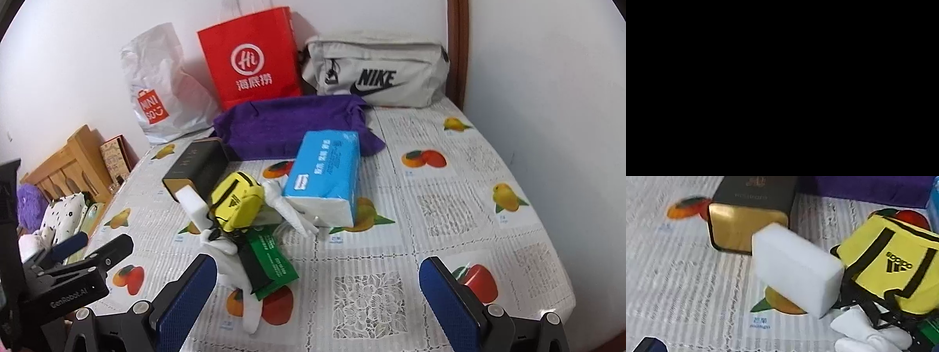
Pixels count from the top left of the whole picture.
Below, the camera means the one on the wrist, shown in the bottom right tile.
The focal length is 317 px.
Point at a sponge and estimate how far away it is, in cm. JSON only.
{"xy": [797, 269], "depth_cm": 25.8}
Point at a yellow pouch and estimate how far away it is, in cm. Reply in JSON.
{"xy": [900, 267], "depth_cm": 25.9}
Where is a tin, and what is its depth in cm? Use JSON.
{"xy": [756, 197], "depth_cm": 29.1}
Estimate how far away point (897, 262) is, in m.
0.26
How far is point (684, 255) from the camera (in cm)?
31.8
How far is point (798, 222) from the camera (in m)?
0.37
